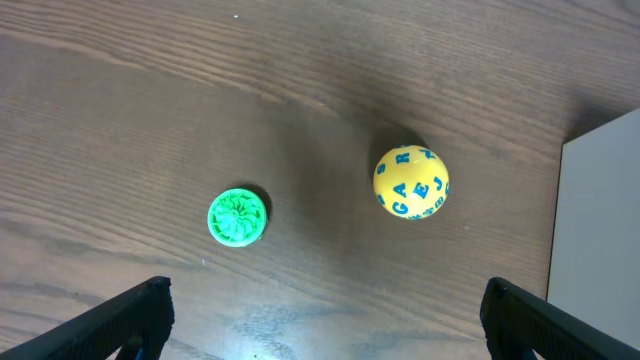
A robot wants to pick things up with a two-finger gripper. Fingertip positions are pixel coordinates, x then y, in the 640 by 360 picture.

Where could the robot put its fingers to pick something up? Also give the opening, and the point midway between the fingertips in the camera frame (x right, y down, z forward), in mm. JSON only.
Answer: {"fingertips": [[217, 253], [262, 187]], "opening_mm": 73, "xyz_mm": [-77, 37, 305]}

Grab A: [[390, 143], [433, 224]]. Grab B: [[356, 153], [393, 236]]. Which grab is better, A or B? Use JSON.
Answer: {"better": "A", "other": "slips"}

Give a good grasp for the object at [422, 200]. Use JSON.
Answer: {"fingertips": [[375, 149], [440, 222]]}

